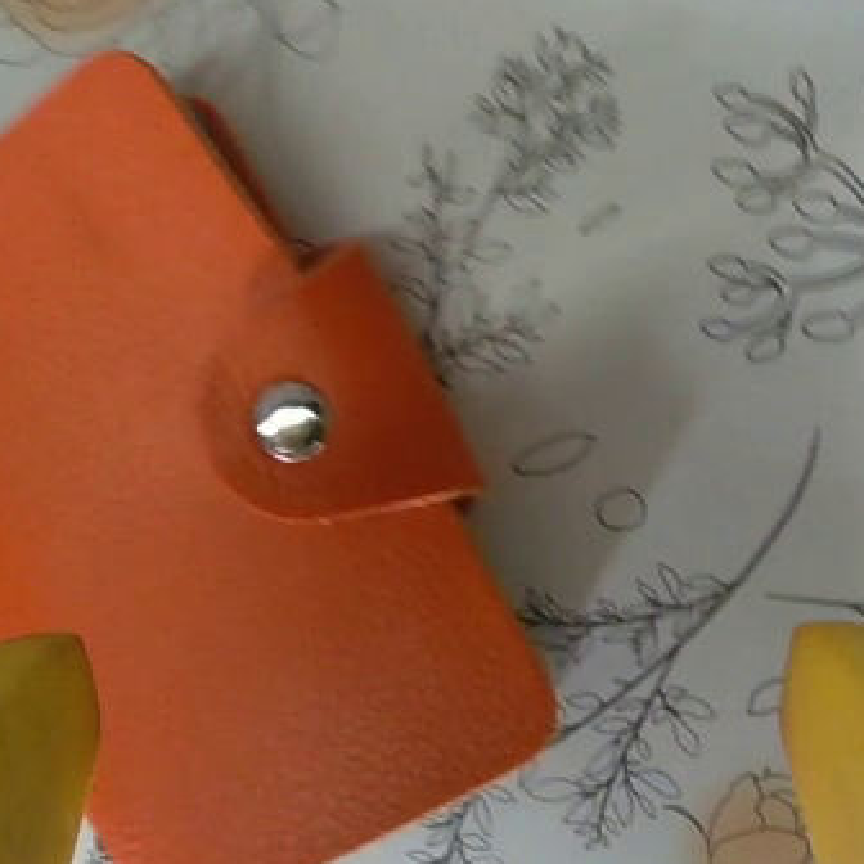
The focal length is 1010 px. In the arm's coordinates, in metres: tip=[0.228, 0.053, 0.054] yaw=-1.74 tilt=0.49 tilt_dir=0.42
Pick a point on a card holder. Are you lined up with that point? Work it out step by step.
Card holder: pixel (65, 343)
Where the gripper would land: (502, 590)
Gap right in the image ≈ -0.057 m
Gap up in the image ≈ 0.029 m
Image right, in the arm's axes = (cos(yaw), sin(yaw)) = (cos(-1.74), sin(-1.74)) = (-0.168, -0.986)
Image up, in the arm's axes = (-sin(yaw), cos(yaw)) = (0.986, -0.168)
Move = gap right × image right + gap up × image up = -0.057 × (-0.168, -0.986) + 0.029 × (0.986, -0.168) = (0.038, 0.051) m
Goal = tip + move = (0.228, 0.053) + (0.038, 0.051) = (0.266, 0.104) m
Distance to move = √(0.038² + 0.051²) = 0.064 m
Lined up (within 0.02 m)? 0.064 ≥ 0.02, so no
